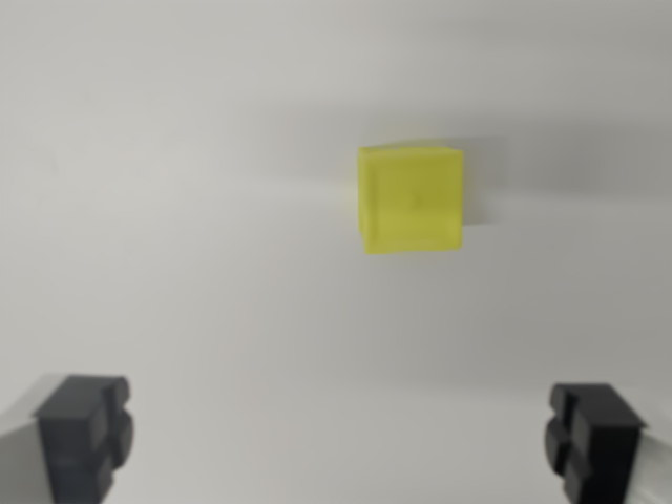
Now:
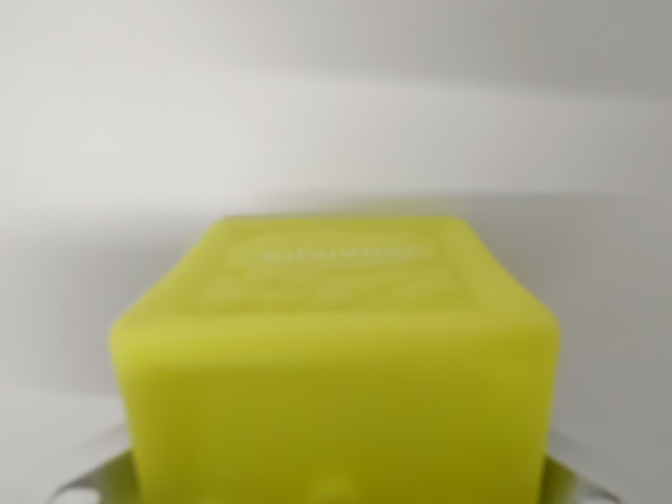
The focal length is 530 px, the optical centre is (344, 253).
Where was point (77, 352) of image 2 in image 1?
[302, 196]
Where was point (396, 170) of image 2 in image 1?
[419, 125]
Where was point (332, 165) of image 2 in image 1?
[397, 123]
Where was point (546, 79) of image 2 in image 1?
[468, 92]
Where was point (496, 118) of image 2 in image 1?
[453, 106]
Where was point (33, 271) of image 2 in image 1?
[290, 165]
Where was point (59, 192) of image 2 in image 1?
[303, 135]
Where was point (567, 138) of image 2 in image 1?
[477, 112]
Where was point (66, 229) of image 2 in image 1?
[304, 149]
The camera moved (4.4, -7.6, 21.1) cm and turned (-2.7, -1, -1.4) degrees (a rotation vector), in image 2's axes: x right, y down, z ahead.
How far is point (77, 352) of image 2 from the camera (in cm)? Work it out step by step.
Same point in image 1: (302, 196)
Lens distortion: small
Without the rotation = (302, 196) rotated by (2.7, 1, 1.4) degrees = (313, 170)
Shift in x = 313 - 77 = 236 px
Pixels from centre = 313 - 344 = -31 px
Depth = (focal length * move right - pixels from centre * move ahead) / shift = (530 * 4.4 - (-31) * 21.1) / 236 = (2332 - (-654.1)) / 236 = 2986.1 / 236 = 12.7 cm
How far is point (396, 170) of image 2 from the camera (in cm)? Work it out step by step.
Same point in image 1: (419, 125)
Lens distortion: small
Without the rotation = (419, 125) rotated by (2.7, 1, 1.4) degrees = (433, 100)
Shift in y = 100 - 170 = -70 px
Pixels from centre = 100 - 253 = -153 px
Depth = (focal length * move down - pixels from centre * move ahead) / shift = (530 * (-7.6) - (-153) * 21.1) / (-70) = (-4028 - (-3228.3)) / (-70) = -799.7 / (-70) = 11.4 cm
